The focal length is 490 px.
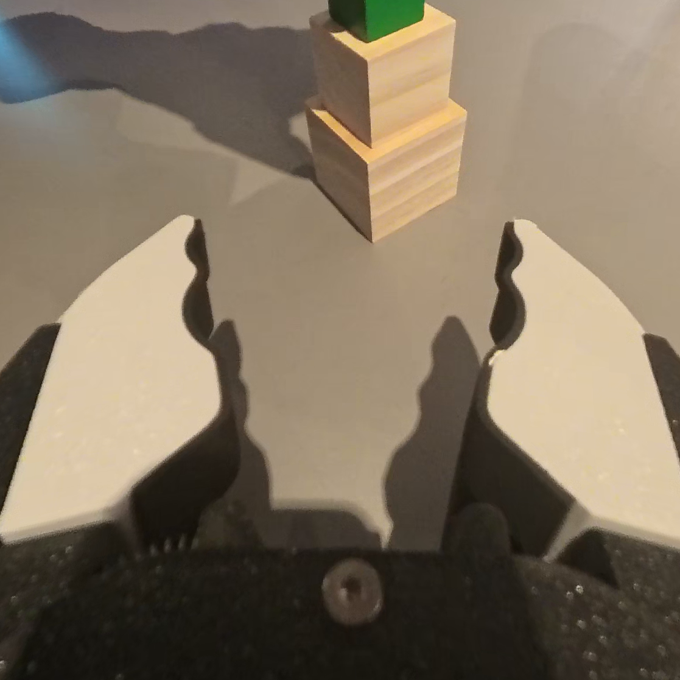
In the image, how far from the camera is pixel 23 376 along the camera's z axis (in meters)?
0.081

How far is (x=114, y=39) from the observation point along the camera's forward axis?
0.330 metres

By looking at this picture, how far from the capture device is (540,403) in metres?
0.076

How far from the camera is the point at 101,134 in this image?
28.0 centimetres

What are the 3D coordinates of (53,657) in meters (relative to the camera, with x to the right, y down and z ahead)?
(-0.026, 0.027, 0.051)

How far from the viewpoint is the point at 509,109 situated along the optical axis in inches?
10.18

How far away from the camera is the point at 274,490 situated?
181mm

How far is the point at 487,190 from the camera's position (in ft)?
0.763

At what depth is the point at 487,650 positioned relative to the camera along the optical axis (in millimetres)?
51

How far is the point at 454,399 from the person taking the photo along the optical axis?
188mm
